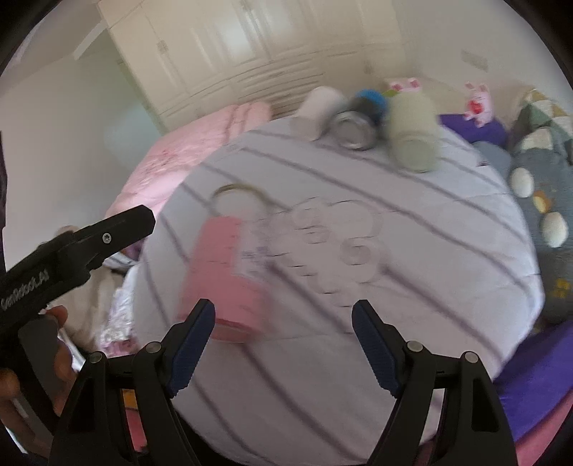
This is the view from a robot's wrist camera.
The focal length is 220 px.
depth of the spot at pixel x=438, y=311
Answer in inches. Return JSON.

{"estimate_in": 5.2}

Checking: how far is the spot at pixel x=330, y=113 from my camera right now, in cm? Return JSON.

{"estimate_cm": 31.1}

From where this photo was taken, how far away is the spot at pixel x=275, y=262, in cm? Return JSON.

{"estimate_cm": 21.1}

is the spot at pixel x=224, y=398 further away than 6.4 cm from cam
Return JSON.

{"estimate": true}

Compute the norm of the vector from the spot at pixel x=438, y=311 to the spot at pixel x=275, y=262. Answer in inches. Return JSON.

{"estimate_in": 6.0}

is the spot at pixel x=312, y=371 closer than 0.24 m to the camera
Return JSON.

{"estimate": true}

